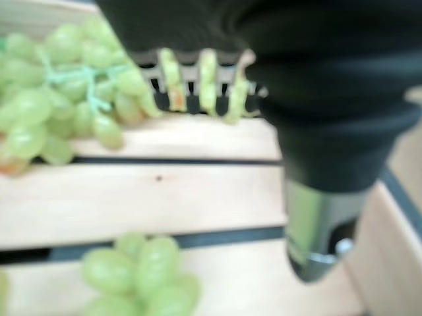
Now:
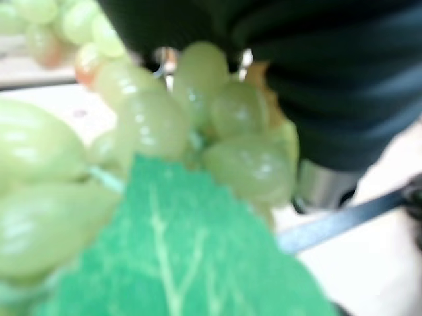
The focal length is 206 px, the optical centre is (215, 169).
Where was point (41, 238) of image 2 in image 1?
out of view
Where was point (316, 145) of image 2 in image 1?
on the gripper
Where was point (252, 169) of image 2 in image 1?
out of view
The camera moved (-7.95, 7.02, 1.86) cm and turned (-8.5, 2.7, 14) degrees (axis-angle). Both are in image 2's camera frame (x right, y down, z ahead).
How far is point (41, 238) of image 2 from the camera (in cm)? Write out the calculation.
Match in image 1: out of view, so can't triangulate
Depth by eye ≈ 5.0 cm
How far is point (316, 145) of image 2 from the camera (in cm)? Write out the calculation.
Match in image 1: it moves with the camera, so can't triangulate
Depth by eye ≈ 6.7 cm
